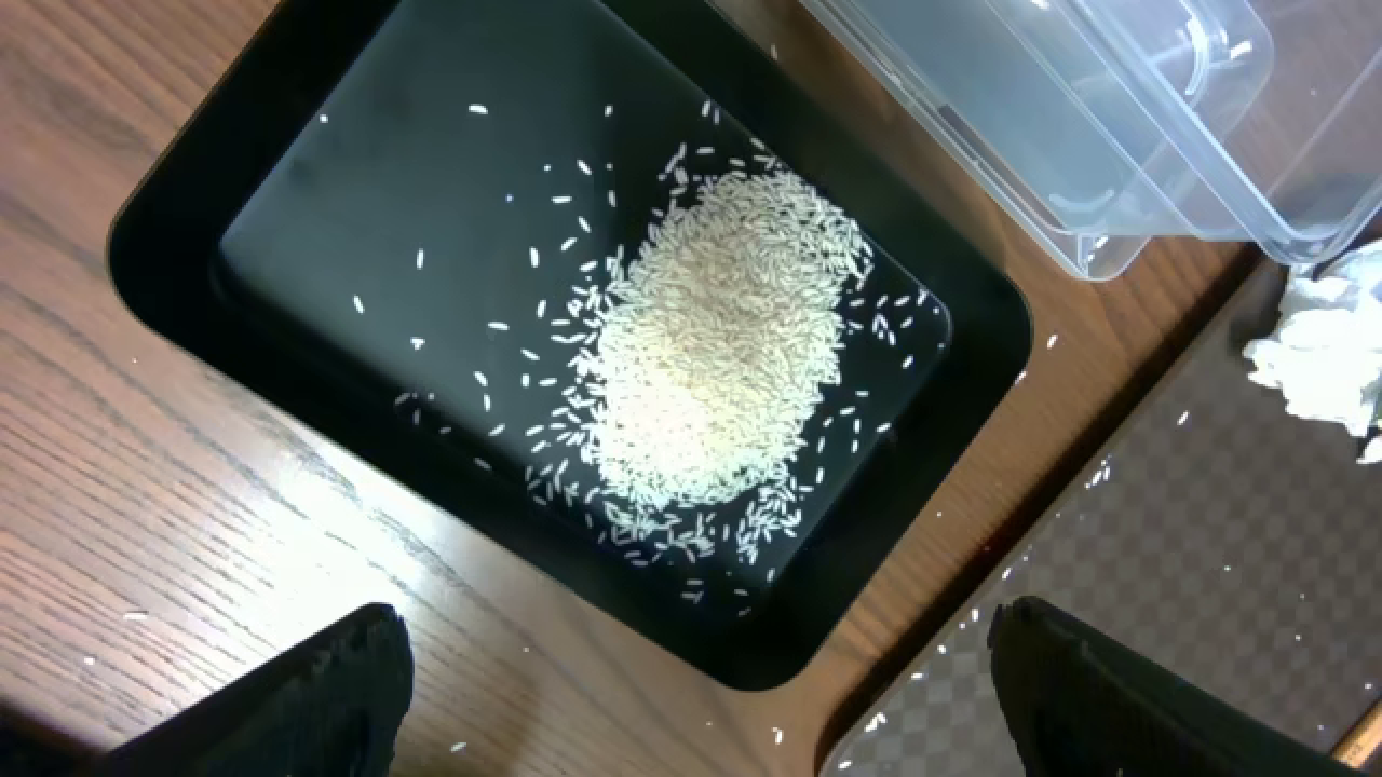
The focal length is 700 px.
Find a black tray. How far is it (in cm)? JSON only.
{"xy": [333, 169], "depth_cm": 24.4}
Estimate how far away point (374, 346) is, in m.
0.26
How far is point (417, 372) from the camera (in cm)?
25.9
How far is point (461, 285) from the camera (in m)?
0.26
